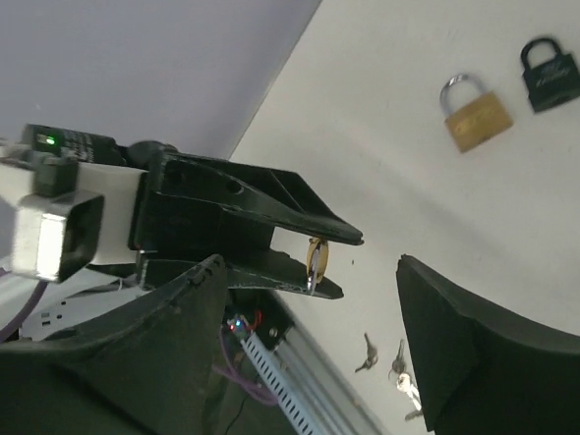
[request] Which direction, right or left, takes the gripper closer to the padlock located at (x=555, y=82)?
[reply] Right.
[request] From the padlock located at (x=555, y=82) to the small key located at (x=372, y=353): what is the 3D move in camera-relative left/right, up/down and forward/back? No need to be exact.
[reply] 188 millimetres left, 340 millimetres down, 111 millimetres forward.
